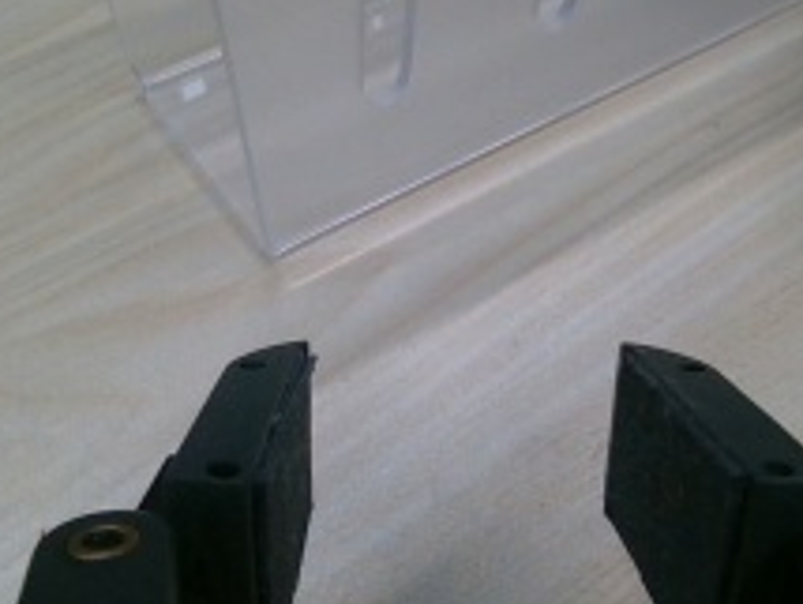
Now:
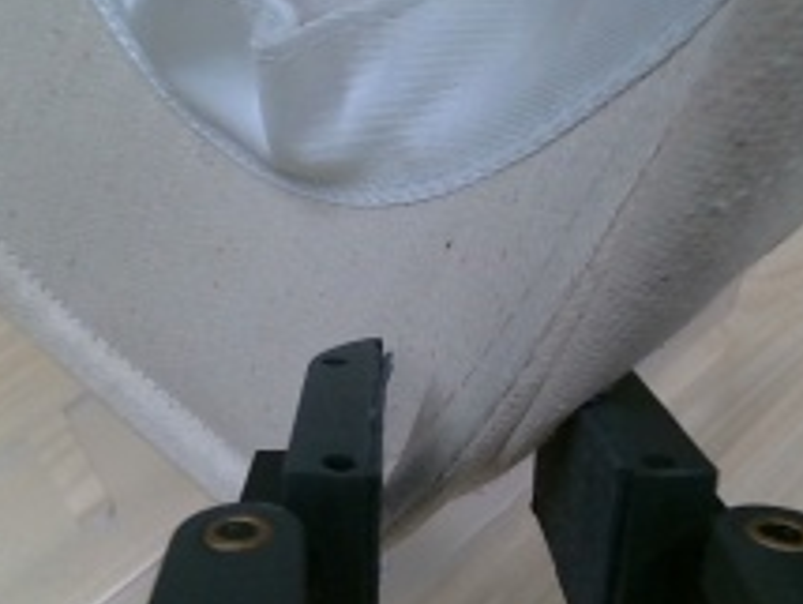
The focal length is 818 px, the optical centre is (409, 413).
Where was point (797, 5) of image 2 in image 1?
out of view
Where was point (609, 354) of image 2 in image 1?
moved
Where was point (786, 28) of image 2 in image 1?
out of view
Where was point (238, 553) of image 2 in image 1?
on the gripper
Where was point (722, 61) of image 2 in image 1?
out of view
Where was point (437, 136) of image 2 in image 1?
out of view
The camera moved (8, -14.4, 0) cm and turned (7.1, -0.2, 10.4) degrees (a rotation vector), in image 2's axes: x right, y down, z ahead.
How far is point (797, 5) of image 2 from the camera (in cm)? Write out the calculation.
Match in image 1: out of view, so can't triangulate
Estimated depth: about 6.4 cm
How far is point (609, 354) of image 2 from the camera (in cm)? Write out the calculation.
Match in image 1: it moved, so can't triangulate
Estimated depth: about 9.0 cm
